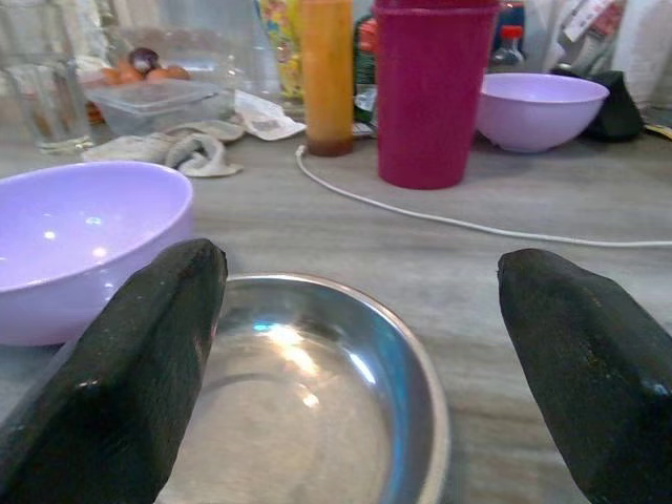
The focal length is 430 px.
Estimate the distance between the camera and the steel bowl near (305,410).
18.4 centimetres.
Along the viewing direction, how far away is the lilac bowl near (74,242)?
26.9 centimetres.
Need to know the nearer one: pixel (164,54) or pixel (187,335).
Pixel (187,335).
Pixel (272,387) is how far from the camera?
19.4 centimetres.
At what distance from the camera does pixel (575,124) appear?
41.9 centimetres.
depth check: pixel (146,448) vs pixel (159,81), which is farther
Pixel (159,81).
